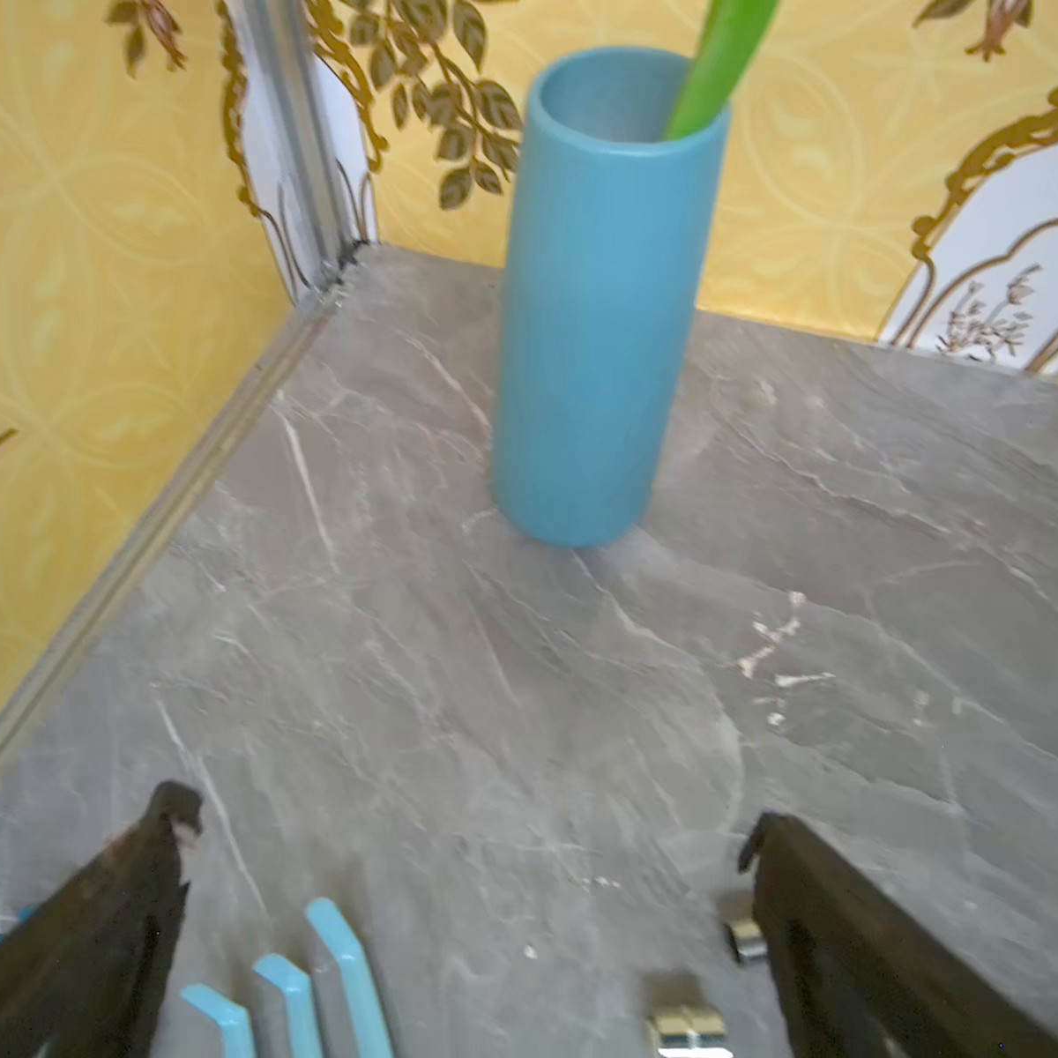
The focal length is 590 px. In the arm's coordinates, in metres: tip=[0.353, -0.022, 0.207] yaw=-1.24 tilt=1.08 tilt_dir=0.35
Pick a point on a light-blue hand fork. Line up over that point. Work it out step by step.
Light-blue hand fork: pixel (275, 967)
Spot straight below the gripper: (473, 918)
Gap right in the image ~ -0.082 m
Gap up in the image ~ -0.016 m
Image right, in the arm's axes = (cos(yaw), sin(yaw)) = (cos(-1.24), sin(-1.24)) = (0.325, -0.946)
Image up, in the arm's axes = (-sin(yaw), cos(yaw)) = (0.946, 0.325)
Move = gap right * image right + gap up * image up = -0.082 * (0.325, -0.946) + (-0.016) * (0.946, 0.325) = (-0.042, 0.072) m
New position = tip + move = (0.353, -0.022) + (-0.042, 0.072) = (0.311, 0.050) m
Distance to move = sqrt((-0.042)**2 + 0.072**2) = 0.083 m
Lined up to begin with (within 0.02 m)? 0.083 >= 0.02, so no
